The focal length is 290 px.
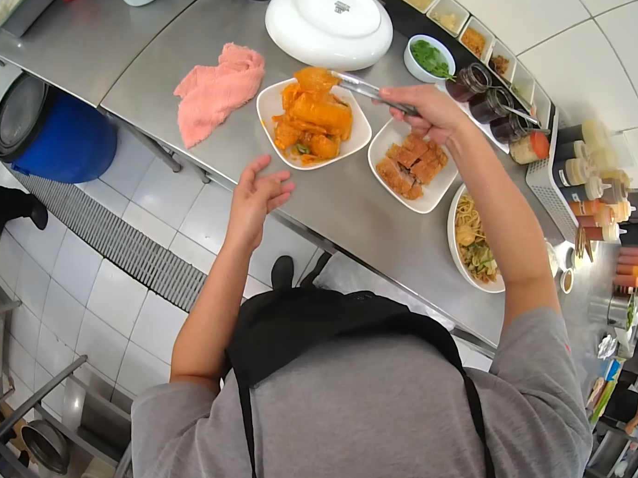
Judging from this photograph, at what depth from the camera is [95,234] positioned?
3.437ft

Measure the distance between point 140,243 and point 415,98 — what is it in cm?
126.5

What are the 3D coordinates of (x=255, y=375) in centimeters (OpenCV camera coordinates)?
(-5.4, 11.3, 21.5)

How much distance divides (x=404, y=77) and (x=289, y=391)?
56.2 cm

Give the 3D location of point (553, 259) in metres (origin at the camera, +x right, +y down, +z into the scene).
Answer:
(0.527, 0.035, 0.477)

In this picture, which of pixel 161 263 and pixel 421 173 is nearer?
pixel 421 173

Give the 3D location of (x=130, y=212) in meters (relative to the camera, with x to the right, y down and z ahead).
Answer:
(-0.876, -0.136, 1.108)

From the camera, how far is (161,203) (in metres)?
1.133

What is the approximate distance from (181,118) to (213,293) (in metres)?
0.269

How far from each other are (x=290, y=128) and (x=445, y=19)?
486 millimetres

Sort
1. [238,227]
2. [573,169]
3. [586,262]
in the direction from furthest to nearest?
[586,262]
[573,169]
[238,227]

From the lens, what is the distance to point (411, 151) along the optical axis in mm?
417

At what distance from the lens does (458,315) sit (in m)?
0.524

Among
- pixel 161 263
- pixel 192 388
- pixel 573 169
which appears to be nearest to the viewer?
pixel 192 388

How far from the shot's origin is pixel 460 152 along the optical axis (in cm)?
30.5

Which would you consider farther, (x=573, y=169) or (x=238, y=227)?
(x=573, y=169)

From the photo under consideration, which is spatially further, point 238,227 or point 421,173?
point 421,173

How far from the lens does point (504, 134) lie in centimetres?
48.9

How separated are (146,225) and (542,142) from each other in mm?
1446

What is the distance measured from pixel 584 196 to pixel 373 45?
22.43 inches

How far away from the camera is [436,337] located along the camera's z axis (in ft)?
0.895

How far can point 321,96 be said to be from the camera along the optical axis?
1.086ft

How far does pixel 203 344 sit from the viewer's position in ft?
1.018
